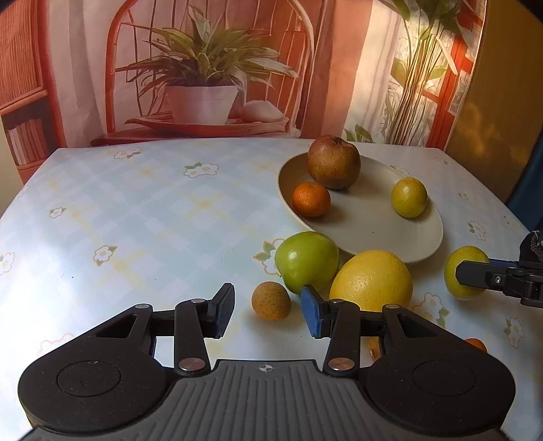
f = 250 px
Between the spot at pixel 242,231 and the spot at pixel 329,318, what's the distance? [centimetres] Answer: ~14.4 cm
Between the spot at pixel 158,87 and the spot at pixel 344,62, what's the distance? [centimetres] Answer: ~38.0 cm
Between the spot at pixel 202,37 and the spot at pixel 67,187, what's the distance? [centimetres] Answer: ~33.7 cm
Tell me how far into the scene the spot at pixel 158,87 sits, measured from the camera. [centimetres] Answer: It's about 40.1 cm away.
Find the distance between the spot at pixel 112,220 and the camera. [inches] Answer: I'd estimate 9.0 in.
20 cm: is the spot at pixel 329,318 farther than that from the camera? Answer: No
